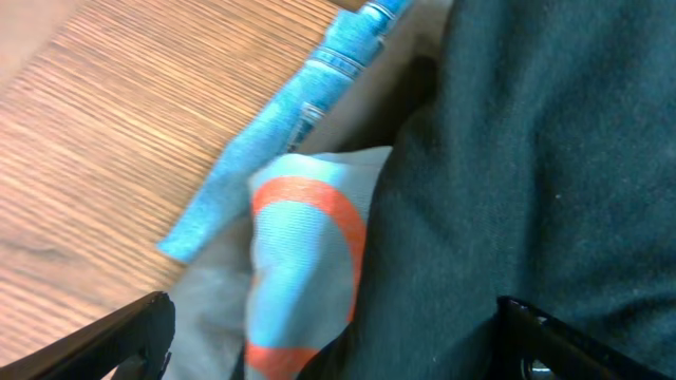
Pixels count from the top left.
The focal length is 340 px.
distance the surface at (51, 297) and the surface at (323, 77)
0.215 m
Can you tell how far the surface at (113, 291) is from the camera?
0.213 m
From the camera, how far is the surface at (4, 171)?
0.224 m
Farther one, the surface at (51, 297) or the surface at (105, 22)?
the surface at (105, 22)
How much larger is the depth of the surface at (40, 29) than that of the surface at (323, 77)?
0.046 m
